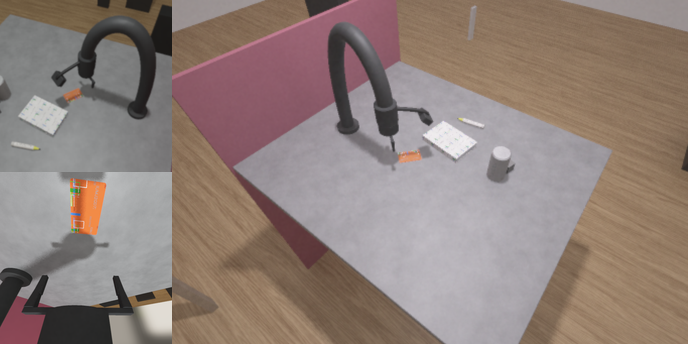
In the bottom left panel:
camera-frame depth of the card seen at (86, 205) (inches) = 5.9
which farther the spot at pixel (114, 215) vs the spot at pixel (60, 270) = spot at pixel (60, 270)
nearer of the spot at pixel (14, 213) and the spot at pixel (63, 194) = spot at pixel (63, 194)
